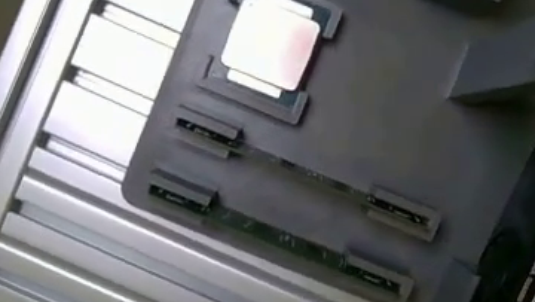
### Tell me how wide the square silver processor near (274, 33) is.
Around 1.7 inches

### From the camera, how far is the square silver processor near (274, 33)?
Around 11.8 inches

